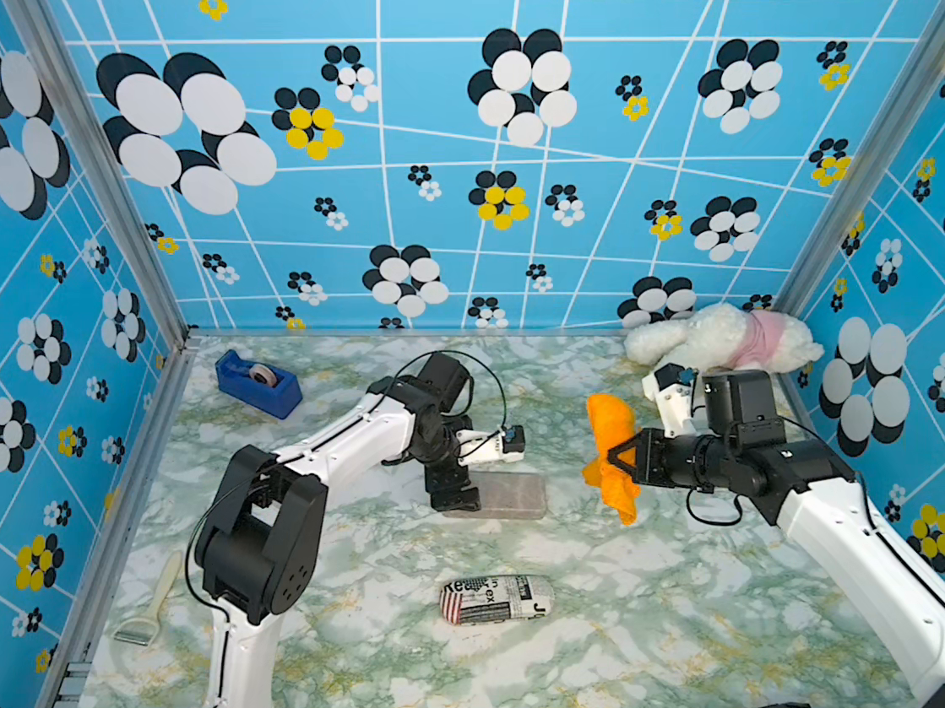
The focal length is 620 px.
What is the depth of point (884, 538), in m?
0.497
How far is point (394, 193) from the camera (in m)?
1.044
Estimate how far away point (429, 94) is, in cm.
92.3
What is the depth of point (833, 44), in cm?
85.3
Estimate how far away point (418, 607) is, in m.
0.884
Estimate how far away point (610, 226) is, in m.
1.090
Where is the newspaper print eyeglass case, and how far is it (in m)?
(475, 598), 0.860 m
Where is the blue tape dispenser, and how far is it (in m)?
(276, 393), 1.058 m
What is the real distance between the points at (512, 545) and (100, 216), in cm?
84.1
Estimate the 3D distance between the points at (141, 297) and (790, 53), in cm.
111.6
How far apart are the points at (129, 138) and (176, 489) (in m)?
0.555
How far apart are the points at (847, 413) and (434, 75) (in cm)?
87.0
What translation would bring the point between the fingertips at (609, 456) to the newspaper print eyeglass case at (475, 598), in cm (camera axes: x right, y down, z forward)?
-17.3, 20.2, 4.2
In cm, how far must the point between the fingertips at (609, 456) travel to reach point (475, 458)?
17.5
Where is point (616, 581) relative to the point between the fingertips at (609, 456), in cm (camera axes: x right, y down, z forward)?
3.6, 19.4, 9.1
